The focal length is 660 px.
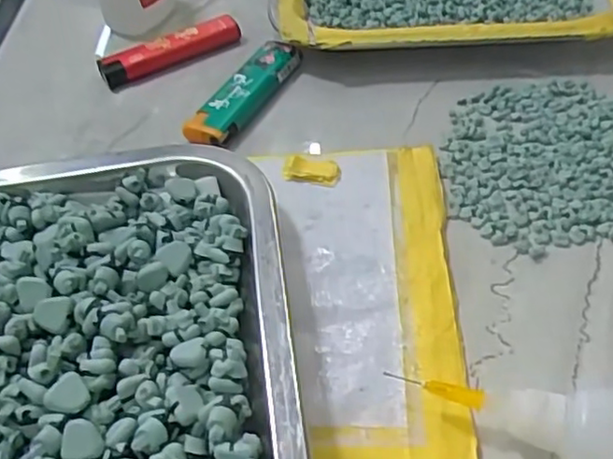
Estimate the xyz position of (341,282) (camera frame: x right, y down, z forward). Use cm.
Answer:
(1.3, 2.0, 24.8)

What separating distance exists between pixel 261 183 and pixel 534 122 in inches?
5.28

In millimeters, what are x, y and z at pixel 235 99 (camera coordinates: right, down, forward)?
(-35, -63, 321)

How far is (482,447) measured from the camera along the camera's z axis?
20.6cm

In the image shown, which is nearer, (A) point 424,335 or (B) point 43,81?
(A) point 424,335

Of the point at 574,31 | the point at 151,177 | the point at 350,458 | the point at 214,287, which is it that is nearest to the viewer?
the point at 350,458

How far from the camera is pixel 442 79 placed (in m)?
0.337

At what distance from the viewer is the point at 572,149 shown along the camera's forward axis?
0.290m

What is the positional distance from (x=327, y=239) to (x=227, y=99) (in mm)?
101

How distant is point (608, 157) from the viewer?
28.4 cm

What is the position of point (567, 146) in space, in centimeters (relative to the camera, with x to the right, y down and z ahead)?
(11.4, -3.6, 29.1)

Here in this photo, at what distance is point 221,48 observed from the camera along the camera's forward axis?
0.371 meters

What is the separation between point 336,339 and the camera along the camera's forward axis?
0.763 feet

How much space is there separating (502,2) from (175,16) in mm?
192

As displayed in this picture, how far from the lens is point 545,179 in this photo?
27.9 centimetres

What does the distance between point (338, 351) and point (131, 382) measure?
7.1cm

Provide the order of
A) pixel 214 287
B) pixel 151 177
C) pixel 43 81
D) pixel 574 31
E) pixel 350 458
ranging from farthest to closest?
pixel 43 81 → pixel 574 31 → pixel 151 177 → pixel 214 287 → pixel 350 458

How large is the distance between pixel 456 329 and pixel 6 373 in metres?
0.150

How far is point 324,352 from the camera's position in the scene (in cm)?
23.0

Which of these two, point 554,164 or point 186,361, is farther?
point 554,164

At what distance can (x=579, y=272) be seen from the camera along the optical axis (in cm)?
24.9

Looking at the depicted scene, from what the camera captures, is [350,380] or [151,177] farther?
[151,177]

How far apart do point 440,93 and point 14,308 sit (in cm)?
21.7
